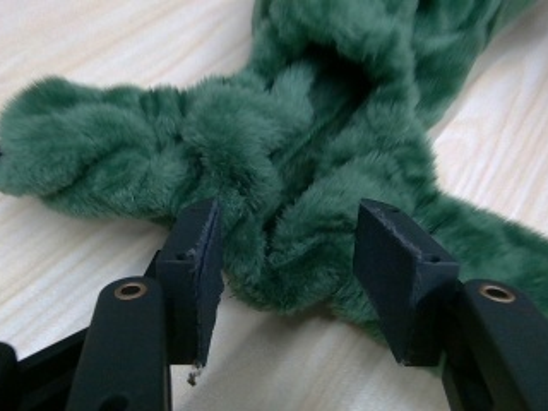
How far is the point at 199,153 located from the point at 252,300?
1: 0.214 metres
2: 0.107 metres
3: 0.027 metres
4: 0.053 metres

4

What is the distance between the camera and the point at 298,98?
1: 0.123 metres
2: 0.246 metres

1

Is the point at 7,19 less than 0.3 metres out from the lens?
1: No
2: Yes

2

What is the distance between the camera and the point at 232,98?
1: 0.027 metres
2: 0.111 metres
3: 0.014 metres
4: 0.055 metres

2

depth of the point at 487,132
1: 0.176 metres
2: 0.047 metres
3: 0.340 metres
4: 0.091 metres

1

